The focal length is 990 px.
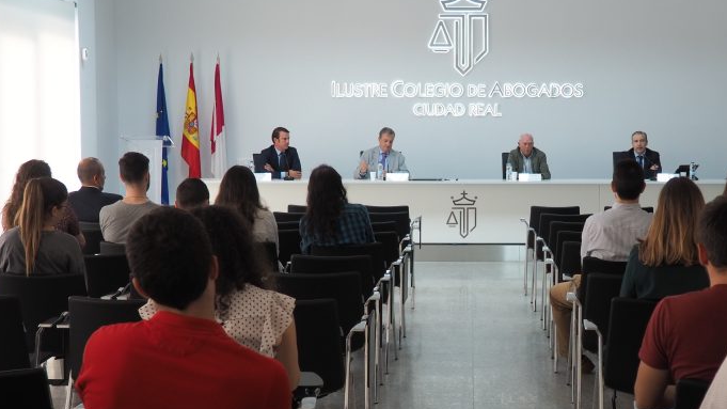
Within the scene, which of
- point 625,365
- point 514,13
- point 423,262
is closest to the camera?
point 625,365

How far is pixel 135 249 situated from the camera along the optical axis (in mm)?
2127

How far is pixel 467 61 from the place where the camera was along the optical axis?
41.6 ft

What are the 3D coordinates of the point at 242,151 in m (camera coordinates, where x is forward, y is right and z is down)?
(13.17, -1.58, -0.70)

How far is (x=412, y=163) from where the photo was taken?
1284 centimetres

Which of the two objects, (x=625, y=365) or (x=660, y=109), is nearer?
(x=625, y=365)

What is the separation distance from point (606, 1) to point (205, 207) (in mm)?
10541

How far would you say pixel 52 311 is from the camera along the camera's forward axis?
452cm

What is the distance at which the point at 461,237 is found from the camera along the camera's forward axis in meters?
10.9

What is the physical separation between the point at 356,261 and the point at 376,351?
0.58 metres

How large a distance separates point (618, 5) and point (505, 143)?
2.27 meters

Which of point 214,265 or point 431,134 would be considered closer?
point 214,265

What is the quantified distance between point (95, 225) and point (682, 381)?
500 centimetres

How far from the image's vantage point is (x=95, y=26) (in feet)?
41.4

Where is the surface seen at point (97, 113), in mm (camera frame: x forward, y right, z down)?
(12663, -3311, -1128)

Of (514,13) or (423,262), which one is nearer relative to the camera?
(423,262)

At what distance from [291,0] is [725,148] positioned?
5.95 m

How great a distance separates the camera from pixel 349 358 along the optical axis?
3981mm

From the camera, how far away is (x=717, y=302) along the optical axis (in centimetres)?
258

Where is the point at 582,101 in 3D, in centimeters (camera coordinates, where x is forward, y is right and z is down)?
(1268, 283, -133)

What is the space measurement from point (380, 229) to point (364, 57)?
6.23 metres

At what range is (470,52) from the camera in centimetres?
1269

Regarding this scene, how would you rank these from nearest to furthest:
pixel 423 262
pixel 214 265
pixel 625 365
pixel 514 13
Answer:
pixel 214 265 → pixel 625 365 → pixel 423 262 → pixel 514 13
